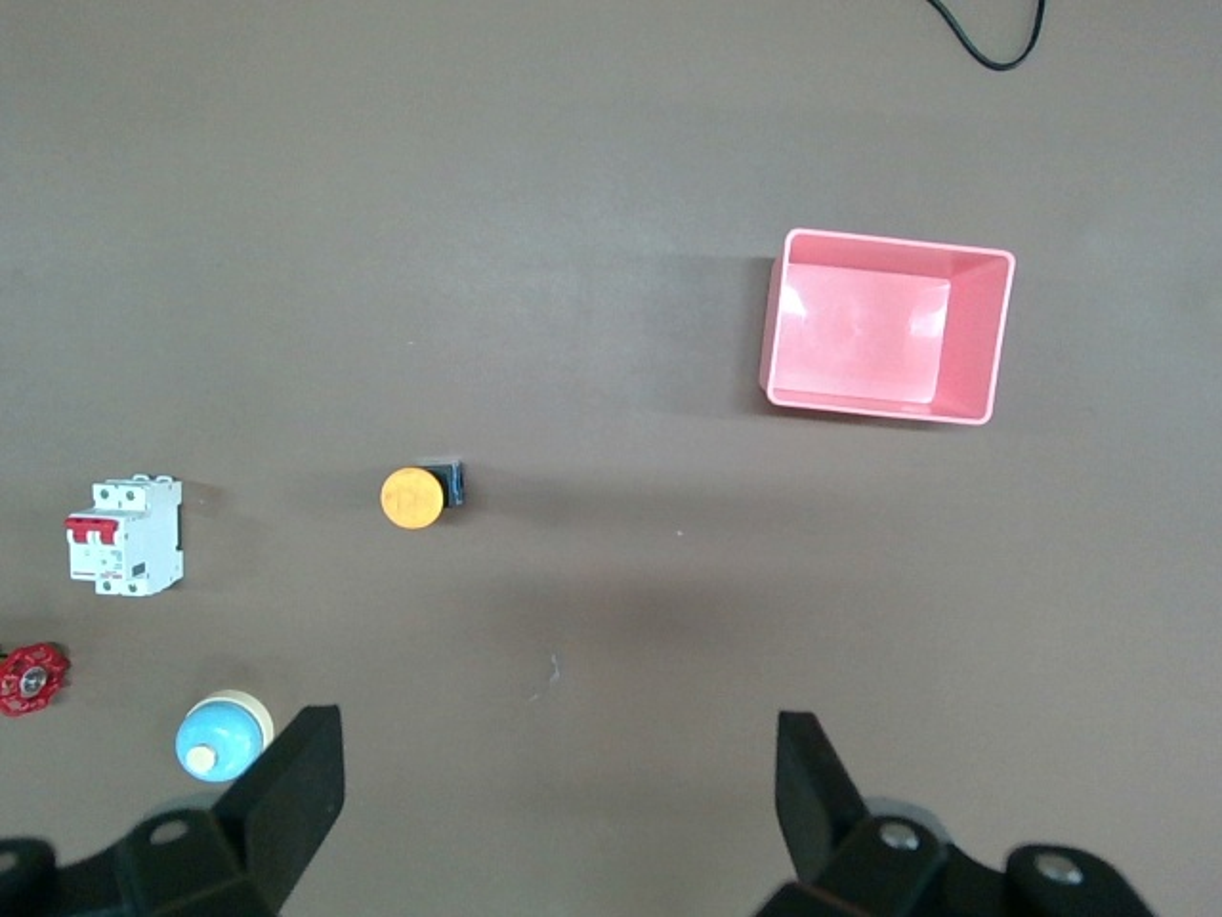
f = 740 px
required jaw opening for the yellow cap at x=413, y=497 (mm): 38
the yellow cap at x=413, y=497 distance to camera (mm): 462
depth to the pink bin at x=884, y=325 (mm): 526
